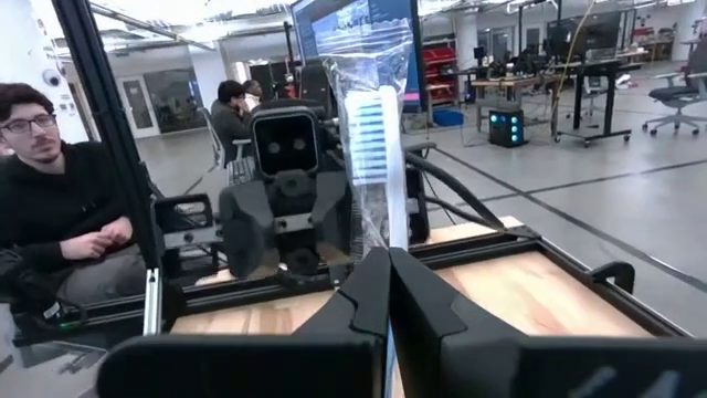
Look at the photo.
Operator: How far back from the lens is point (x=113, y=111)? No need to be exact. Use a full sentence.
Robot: From the lens, point (x=113, y=111) is about 2 ft away.
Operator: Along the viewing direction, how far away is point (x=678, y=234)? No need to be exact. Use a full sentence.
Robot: The camera is separated from point (x=678, y=234) by 8 ft.
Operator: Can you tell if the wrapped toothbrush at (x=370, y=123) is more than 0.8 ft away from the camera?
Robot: No.
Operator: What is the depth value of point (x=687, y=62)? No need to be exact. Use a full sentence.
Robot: In this image, the depth of point (x=687, y=62) is roughly 15 ft.
